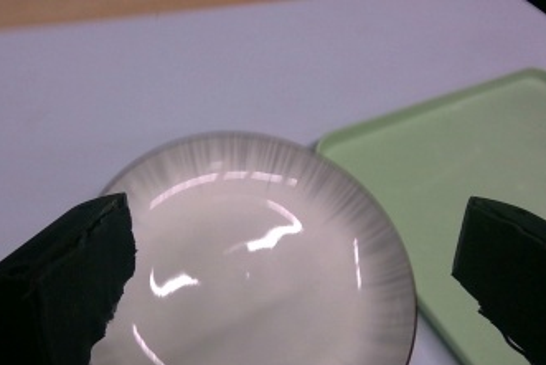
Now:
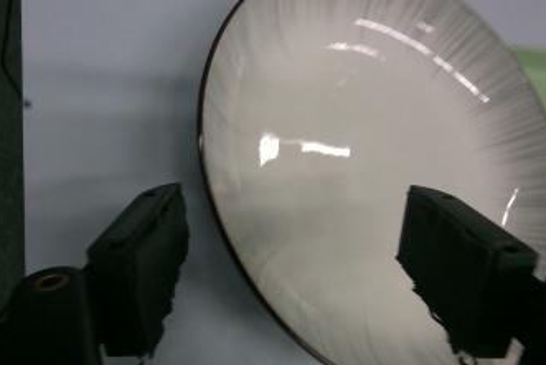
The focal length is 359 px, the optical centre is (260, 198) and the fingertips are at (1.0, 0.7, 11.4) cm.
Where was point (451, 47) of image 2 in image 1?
[269, 164]
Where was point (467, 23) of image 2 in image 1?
[270, 146]
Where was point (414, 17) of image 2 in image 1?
[233, 159]
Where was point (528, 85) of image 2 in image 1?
[332, 166]
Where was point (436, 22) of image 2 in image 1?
[249, 155]
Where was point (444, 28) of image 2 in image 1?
[257, 156]
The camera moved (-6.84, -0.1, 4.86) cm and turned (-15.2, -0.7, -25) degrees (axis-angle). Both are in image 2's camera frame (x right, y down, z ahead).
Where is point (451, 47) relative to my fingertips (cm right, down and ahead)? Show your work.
Match in image 1: (269, 164)
Lens distortion: small
Without the rotation = (269, 164) rotated by (15.2, 0.7, 25) degrees = (310, 75)
Shift in x = 310 - 451 = -141 px
Pixels from centre = 310 - 260 = 50 px
Depth = (focal length * move right - pixels from centre * move ahead) / shift = (359 * (-6.84) - 50 * 4.86) / (-141) = (-2455.56 - 243) / (-141) = -2698.56 / (-141) = 19.1 cm
Right of the camera = (x - centre x) * depth / focal length = (451 - 260) * 19.1 / 359 = 10.2 cm
Down from the camera = (y - centre y) * depth / focal length = (47 - 198) * 19.1 / 359 = -8.0 cm
Offset = (right, down, depth) - fingertips = (10.2, -8.0, 19.1) - (1.0, 0.7, 11.4) = (9.2, -8.7, 7.7) cm
Between the fingers? no
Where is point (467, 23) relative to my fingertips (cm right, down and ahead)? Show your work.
Match in image 1: (270, 146)
Lens distortion: small
Without the rotation = (270, 146) rotated by (15.2, 0.7, 25) degrees = (319, 57)
Shift in x = 319 - 467 = -148 px
Pixels from centre = 319 - 260 = 59 px
Depth = (focal length * move right - pixels from centre * move ahead) / shift = (359 * (-6.84) - 59 * 4.86) / (-148) = (-2455.56 - 286.74) / (-148) = -2742.3 / (-148) = 18.5 cm
Right of the camera = (x - centre x) * depth / focal length = (467 - 260) * 18.5 / 359 = 10.7 cm
Down from the camera = (y - centre y) * depth / focal length = (23 - 198) * 18.5 / 359 = -9.0 cm
Offset = (right, down, depth) - fingertips = (10.7, -9.0, 18.5) - (1.0, 0.7, 11.4) = (9.7, -9.7, 7.1) cm
Between the fingers? no
